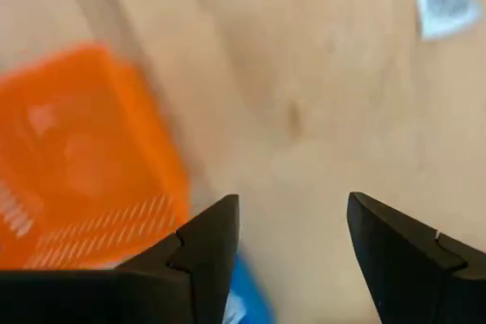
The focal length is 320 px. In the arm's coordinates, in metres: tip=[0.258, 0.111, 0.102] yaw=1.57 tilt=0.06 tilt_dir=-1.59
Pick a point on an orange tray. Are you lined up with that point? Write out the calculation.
Orange tray: at (58, 160)
Going straight down, the gripper lands at: (287, 123)
Gap right in the image ≈ -0.160 m
Gap up in the image ≈ -0.027 m
Image right, in the arm's axes = (cos(yaw), sin(yaw)) = (cos(1.57), sin(1.57)) = (0.001, 1.000)
Image up, in the arm's axes = (-sin(yaw), cos(yaw)) = (-1.000, 0.001)
Move = gap right · image right + gap up · image up = -0.160 · (0.001, 1.000) + (-0.027) · (-1.000, 0.001) = (0.027, -0.160) m
Target = tip + move = (0.258, 0.111) + (0.027, -0.160) = (0.285, -0.049) m
Length of the move = √(0.027² + (-0.160)²) = 0.162 m
Lined up (within 0.02 m)? 0.162 ≥ 0.02, so no
